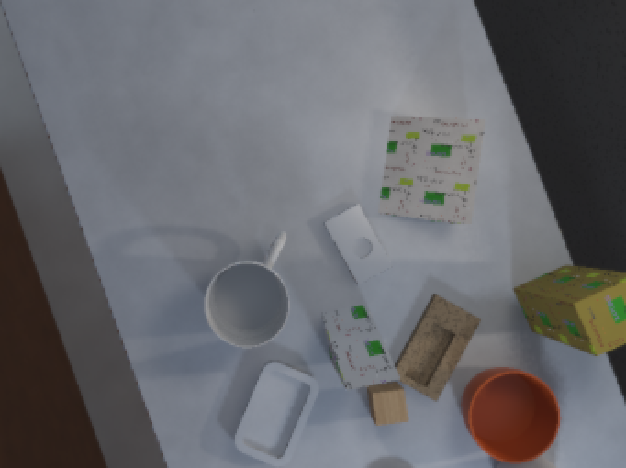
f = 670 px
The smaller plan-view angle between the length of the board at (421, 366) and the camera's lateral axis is 61°.
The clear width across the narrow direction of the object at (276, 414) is 48 millimeters.
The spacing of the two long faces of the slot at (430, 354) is 27 millimeters.
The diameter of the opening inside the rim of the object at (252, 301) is 82 millimeters.
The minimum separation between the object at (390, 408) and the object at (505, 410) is 60 millimeters.
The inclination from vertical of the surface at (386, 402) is 89°.
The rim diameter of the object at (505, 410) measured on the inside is 90 millimeters.
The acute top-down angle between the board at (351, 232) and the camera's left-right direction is 61°.
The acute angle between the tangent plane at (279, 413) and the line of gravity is 90°.
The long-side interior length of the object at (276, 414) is 87 millimeters.
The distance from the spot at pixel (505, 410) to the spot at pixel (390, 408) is 138 millimeters.
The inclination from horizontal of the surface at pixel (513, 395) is 0°.
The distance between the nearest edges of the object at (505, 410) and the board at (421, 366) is 21 millimeters.
